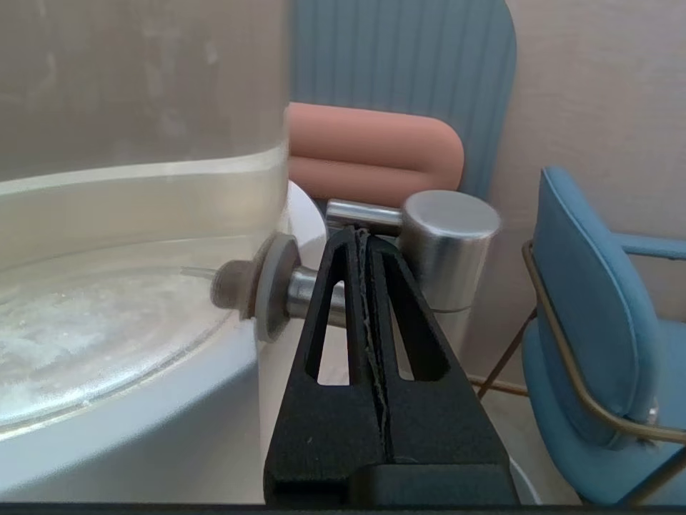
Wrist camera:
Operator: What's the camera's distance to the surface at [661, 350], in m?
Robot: 0.596m.
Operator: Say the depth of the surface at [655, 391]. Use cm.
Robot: 61.8cm.
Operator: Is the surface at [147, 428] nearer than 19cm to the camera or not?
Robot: Yes.
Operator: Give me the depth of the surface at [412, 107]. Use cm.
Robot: 103.7cm.
